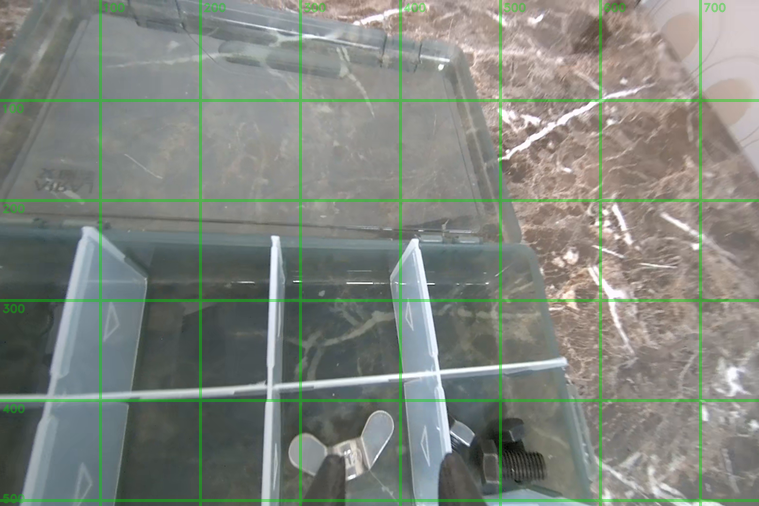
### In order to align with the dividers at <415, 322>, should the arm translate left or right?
right

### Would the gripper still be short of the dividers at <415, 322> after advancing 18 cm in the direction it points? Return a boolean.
false

